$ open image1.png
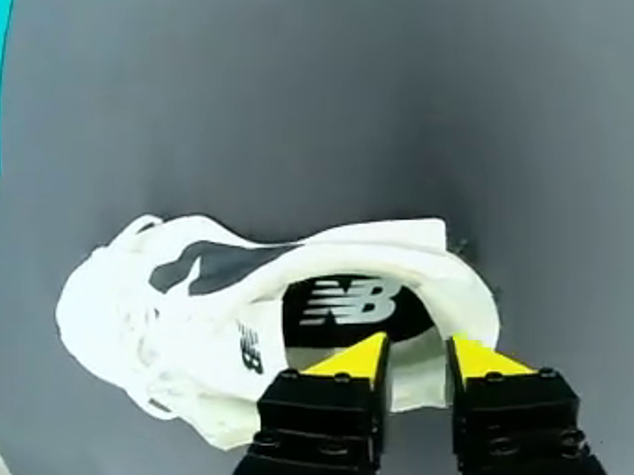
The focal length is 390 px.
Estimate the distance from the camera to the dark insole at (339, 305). Approximately 21.1 cm.
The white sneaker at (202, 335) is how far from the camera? About 17.1 cm.
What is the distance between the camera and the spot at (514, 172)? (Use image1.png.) Roughly 22.3 cm from the viewpoint.
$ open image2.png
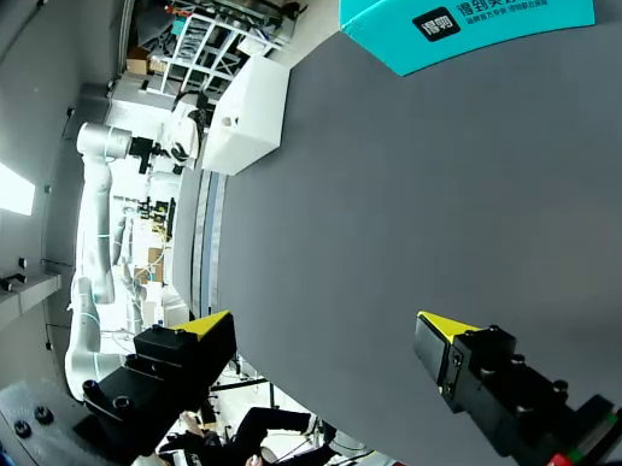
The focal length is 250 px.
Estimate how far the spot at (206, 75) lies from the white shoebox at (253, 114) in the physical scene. approx 445.1 cm
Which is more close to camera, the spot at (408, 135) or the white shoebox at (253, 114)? The spot at (408, 135) sits closer.
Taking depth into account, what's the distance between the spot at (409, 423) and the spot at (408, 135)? 47.0 cm or so.
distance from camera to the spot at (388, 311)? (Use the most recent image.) It's 36.7 cm away.
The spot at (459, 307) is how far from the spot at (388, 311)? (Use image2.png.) Close to 11.7 cm.
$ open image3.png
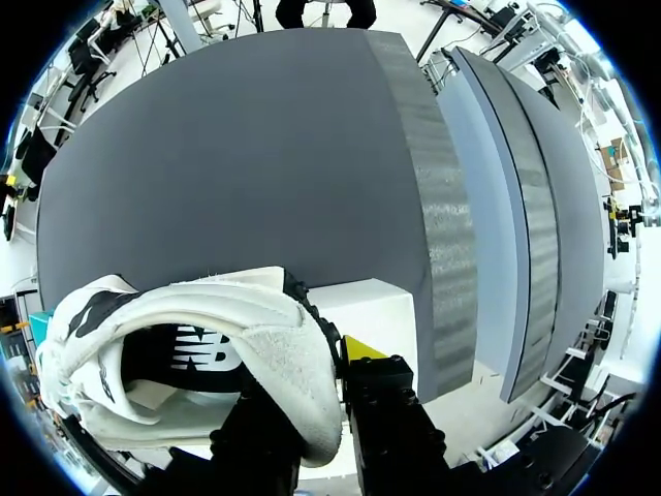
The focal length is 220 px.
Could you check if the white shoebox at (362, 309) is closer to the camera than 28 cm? Yes
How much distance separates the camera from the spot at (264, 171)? I'd say 34.4 cm.
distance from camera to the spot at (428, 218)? The depth is 36.9 cm.
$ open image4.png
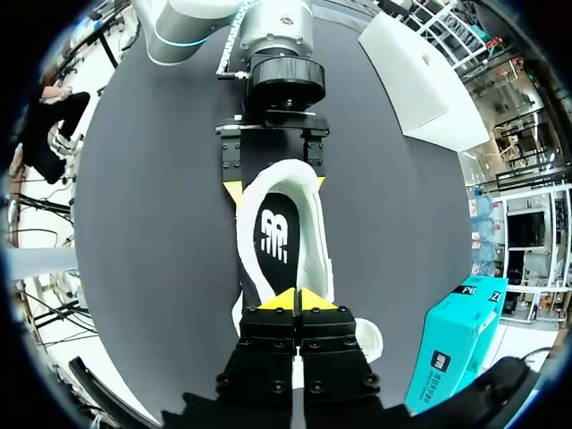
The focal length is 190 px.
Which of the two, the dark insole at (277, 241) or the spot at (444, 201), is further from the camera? The spot at (444, 201).
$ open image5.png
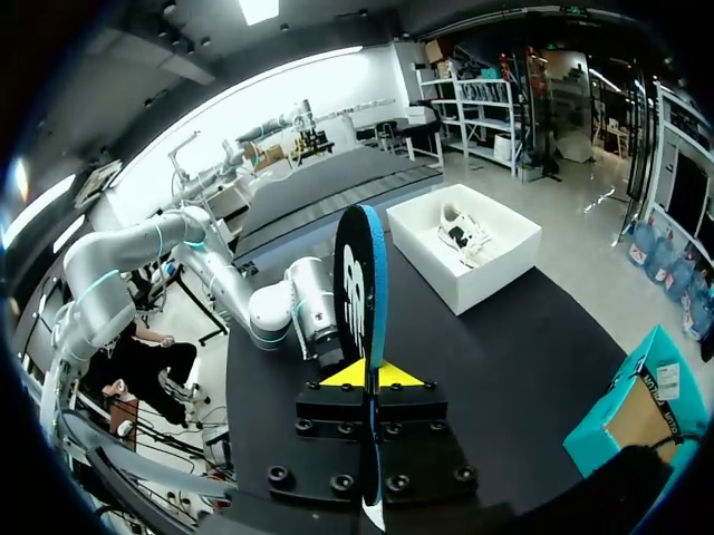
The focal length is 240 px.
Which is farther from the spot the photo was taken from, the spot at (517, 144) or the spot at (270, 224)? I'd go with the spot at (517, 144).
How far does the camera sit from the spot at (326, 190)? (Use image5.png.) Estimated at 146.2 cm.
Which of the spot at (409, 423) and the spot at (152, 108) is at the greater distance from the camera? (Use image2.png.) The spot at (152, 108), I'd say.
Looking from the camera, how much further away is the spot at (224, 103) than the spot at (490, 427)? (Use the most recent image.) The gap is 248.9 cm.
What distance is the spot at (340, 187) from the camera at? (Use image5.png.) Approximately 141.8 cm.
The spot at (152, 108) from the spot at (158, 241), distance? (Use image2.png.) That's roughly 260.2 cm.
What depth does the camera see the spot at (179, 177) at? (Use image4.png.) Approximately 21.6 cm.
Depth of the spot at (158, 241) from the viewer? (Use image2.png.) That's 394.7 cm.
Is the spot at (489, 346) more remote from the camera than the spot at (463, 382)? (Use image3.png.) Yes
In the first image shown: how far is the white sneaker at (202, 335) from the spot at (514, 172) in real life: Just about 20.5 cm.
